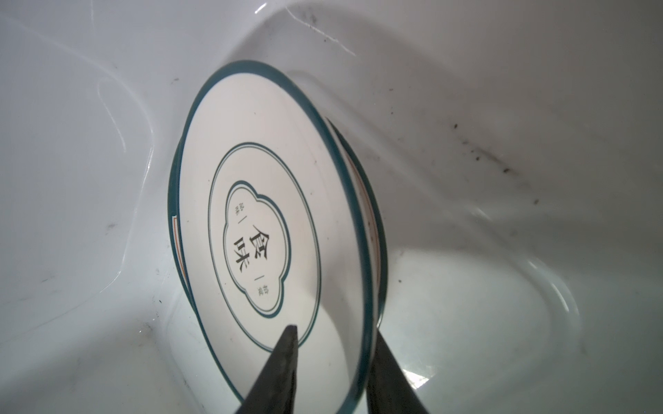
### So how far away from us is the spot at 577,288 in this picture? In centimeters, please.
Approx. 8.9 centimeters

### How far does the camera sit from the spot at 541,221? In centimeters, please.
Approx. 9.2 centimeters

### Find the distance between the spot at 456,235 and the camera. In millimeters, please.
Approx. 106 millimeters

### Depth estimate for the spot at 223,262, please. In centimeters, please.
Approx. 15.7 centimeters

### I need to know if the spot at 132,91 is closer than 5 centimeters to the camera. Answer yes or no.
No

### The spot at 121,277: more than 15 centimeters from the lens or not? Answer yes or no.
Yes

